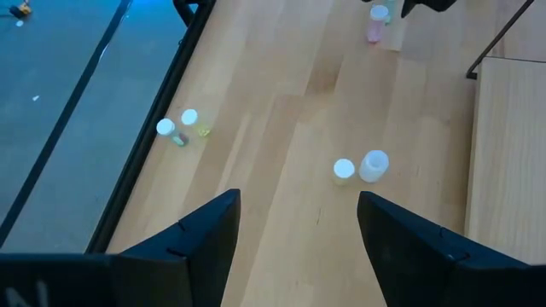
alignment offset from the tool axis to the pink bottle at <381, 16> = 15.8 centimetres to the right, 11.5 centimetres up.
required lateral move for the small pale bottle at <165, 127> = Left.
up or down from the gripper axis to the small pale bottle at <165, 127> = Down.
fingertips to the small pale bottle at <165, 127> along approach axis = 32.6 centimetres.
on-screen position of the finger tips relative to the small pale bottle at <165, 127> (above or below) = Below.
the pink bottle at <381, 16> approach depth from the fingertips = 39.0 centimetres.
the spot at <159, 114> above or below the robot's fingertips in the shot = Above.
